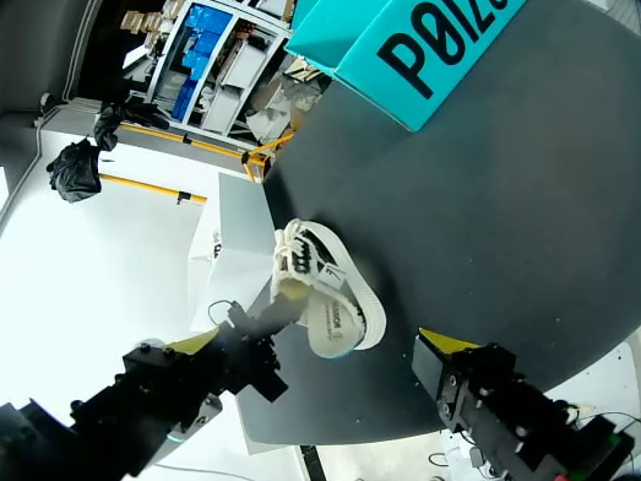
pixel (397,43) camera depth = 8.5 in
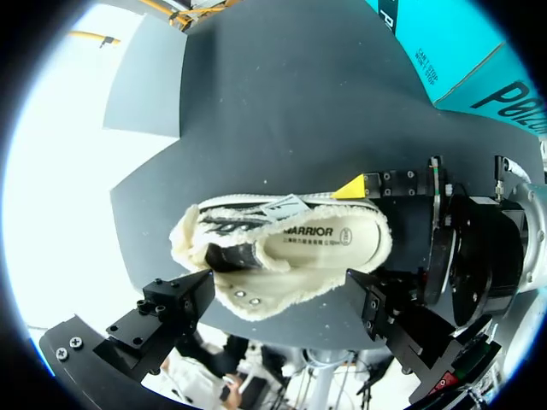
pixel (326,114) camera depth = 6.8 in
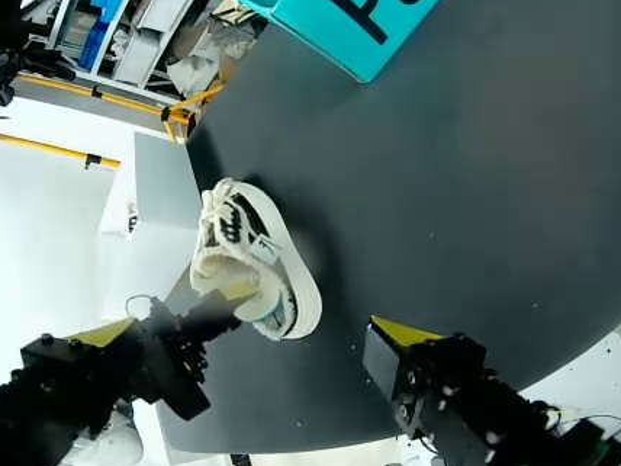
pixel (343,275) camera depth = 12.9 in
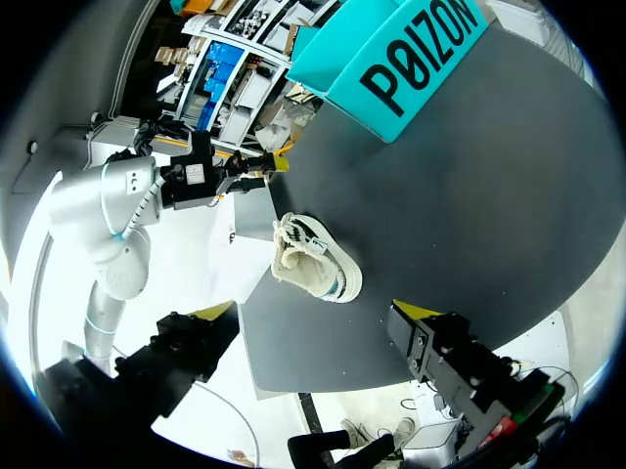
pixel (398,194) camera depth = 11.8 in
